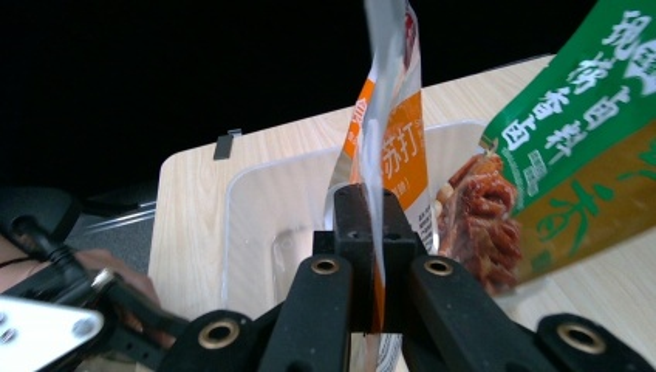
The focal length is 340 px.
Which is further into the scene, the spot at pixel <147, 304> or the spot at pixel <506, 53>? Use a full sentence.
Seen from the camera, of the spot at pixel <147, 304> and the spot at pixel <506, 53> the further one is the spot at pixel <506, 53>.
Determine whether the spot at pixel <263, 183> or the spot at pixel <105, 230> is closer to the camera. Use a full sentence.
Depth-wise, of the spot at pixel <263, 183> and the spot at pixel <105, 230>, the nearer is the spot at pixel <263, 183>.
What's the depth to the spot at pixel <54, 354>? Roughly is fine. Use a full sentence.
The camera is separated from the spot at pixel <54, 354> by 15 cm.
